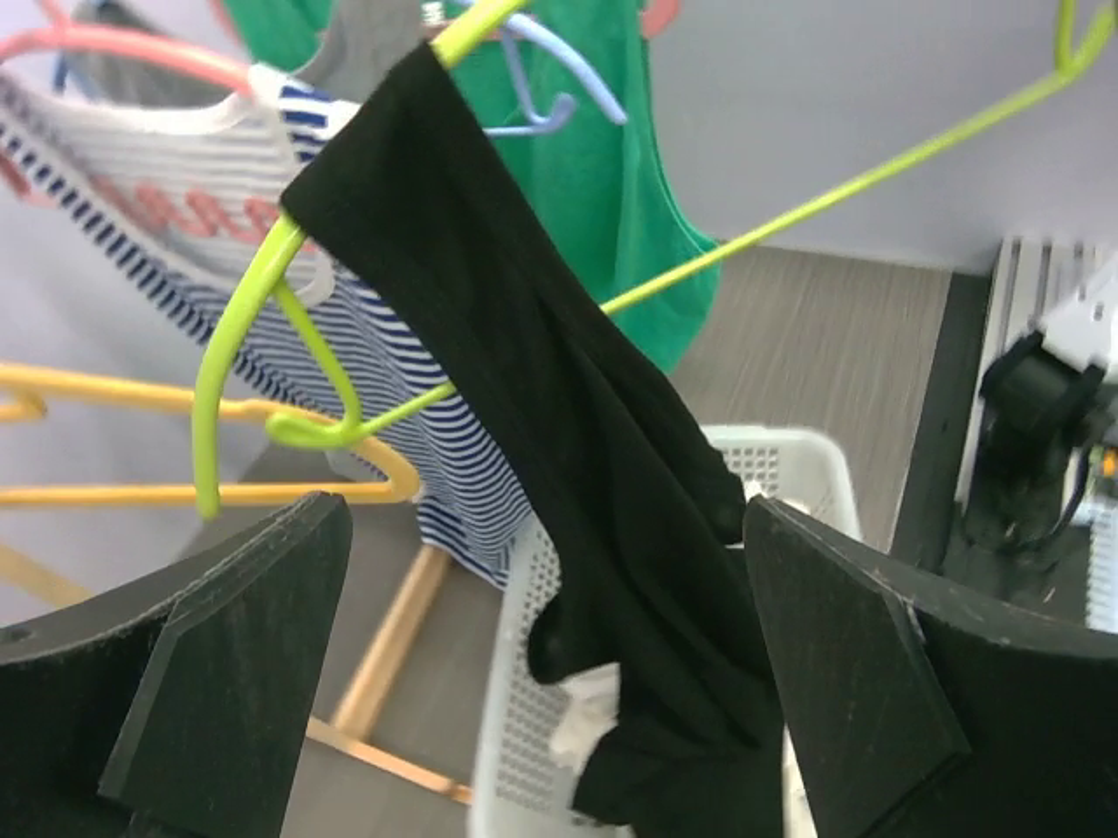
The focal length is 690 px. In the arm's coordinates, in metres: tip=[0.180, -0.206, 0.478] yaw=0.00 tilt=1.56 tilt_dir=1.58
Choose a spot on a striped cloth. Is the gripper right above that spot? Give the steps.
Striped cloth: pixel (238, 149)
Going straight down, the gripper lands at: (666, 809)
Offset right in the image ≈ -0.154 m
Offset up in the image ≈ 0.226 m
Image right, in the arm's axes = (cos(yaw), sin(yaw)) = (cos(0.00), sin(0.00)) = (1.000, 0.000)
Image up, in the arm's axes = (-sin(yaw), cos(yaw)) = (0.000, 1.000)
Move = offset right × image right + offset up × image up = -0.154 × (1.000, 0.000) + 0.226 × (0.000, 1.000) = (-0.154, 0.226) m
Goal = tip + move = (0.180, -0.206) + (-0.154, 0.226) = (0.026, 0.020) m
Distance to move = √((-0.154)² + 0.226²) = 0.273 m
Lined up (within 0.02 m)? 0.273 ≥ 0.02, so no
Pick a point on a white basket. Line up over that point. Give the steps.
White basket: pixel (521, 793)
Going straight down, the gripper lands at: (666, 809)
Offset right in the image ≈ -0.104 m
Offset up in the image ≈ 0.019 m
Image right, in the arm's axes = (cos(yaw), sin(yaw)) = (cos(0.00), sin(0.00)) = (1.000, 0.000)
Image up, in the arm's axes = (-sin(yaw), cos(yaw)) = (0.000, 1.000)
Move = offset right × image right + offset up × image up = -0.104 × (1.000, 0.000) + 0.019 × (0.000, 1.000) = (-0.104, 0.019) m
Goal = tip + move = (0.180, -0.206) + (-0.104, 0.019) = (0.076, -0.187) m
Distance to move = √((-0.104)² + 0.019²) = 0.106 m
Lined up before the move (within 0.02 m)? 0.106 ≥ 0.02, so no
